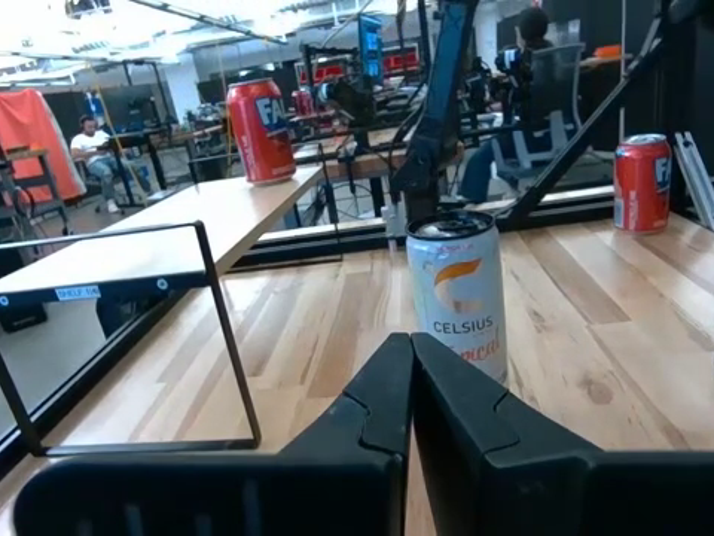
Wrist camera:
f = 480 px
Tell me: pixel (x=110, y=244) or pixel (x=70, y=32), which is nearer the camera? Pixel (x=110, y=244).
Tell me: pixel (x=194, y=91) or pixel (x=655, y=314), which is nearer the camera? Pixel (x=655, y=314).
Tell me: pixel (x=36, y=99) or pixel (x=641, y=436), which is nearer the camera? Pixel (x=641, y=436).
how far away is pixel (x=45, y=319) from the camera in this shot ~3.27 m.
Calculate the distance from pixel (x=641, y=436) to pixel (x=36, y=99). ~4.55 m.
